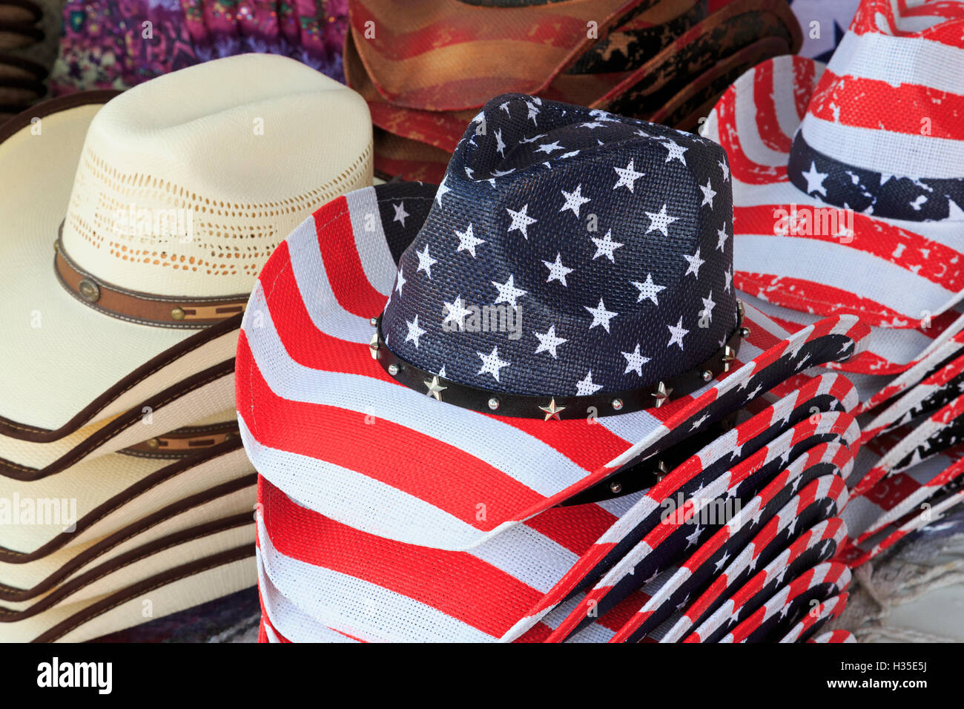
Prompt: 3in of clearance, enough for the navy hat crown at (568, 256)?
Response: nope

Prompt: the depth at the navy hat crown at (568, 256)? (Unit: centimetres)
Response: 73.2cm.

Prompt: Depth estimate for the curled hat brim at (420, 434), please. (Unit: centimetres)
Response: 74.9cm.

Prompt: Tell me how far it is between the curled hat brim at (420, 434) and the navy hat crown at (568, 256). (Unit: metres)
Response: About 0.123m.

